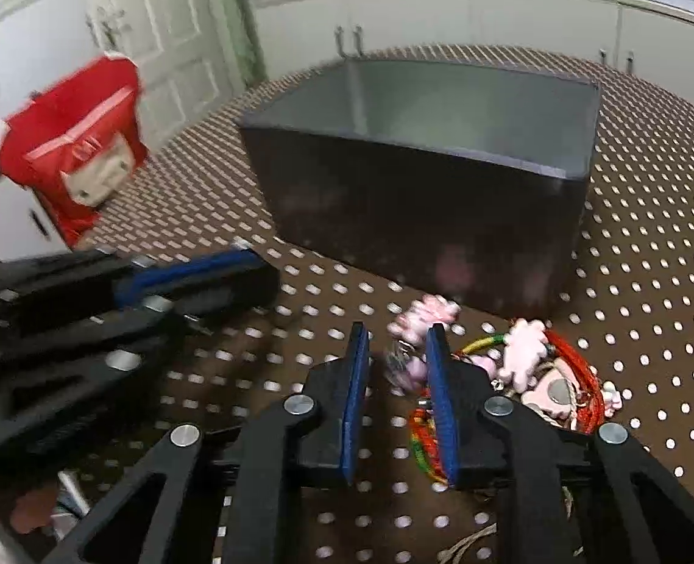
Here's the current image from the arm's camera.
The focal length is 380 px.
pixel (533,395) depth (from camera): 108 millimeters
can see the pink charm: yep
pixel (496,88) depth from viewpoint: 130 millimeters
